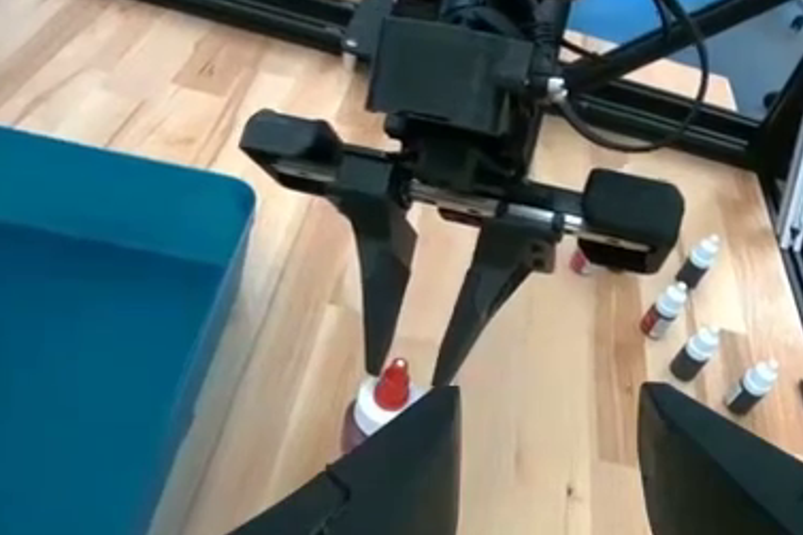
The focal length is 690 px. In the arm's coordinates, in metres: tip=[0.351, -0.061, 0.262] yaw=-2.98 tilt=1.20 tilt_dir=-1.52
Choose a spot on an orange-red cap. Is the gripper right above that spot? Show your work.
Orange-red cap: at (395, 380)
Going straight down, the gripper lands: below the picture
Gap right in the picture: about -0.013 m
Gap up in the picture: about 0.131 m
Picture right, in the arm's axes = (cos(yaw), sin(yaw)) = (cos(-2.98), sin(-2.98)) = (-0.987, -0.161)
Picture up, in the arm's axes = (-sin(yaw), cos(yaw)) = (0.161, -0.987)
Move = gap right * picture right + gap up * picture up = -0.013 * (-0.987, -0.161) + 0.131 * (0.161, -0.987) = (0.034, -0.127) m
Target = tip + move = (0.351, -0.061) + (0.034, -0.127) = (0.385, -0.188) m
Distance to move = sqrt(0.034^2 + (-0.127)^2) = 0.131 m
Lined up (within 0.02 m)? 0.131 >= 0.02, so no
